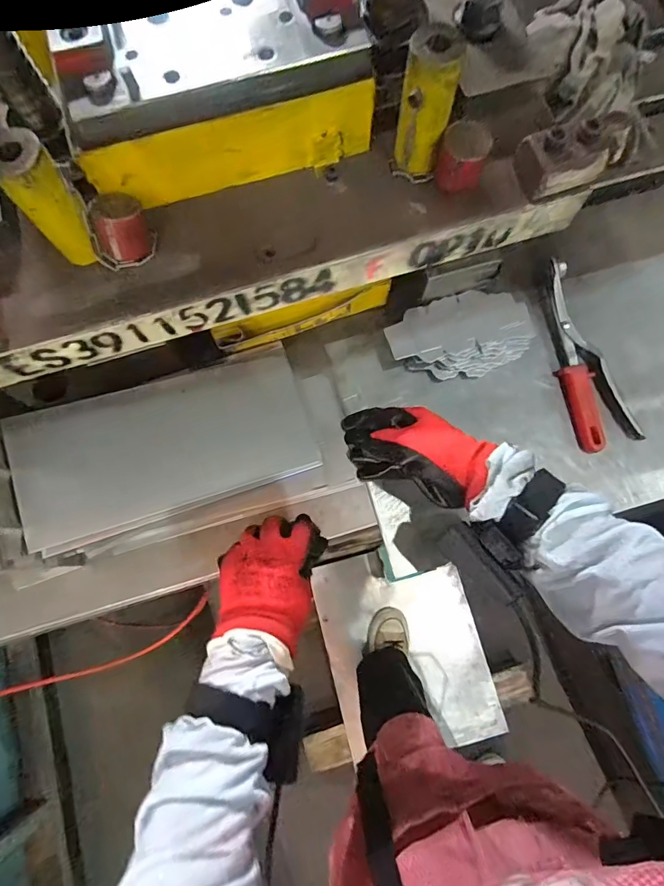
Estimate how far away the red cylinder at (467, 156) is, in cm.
37.6
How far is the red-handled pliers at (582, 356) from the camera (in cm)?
48.4
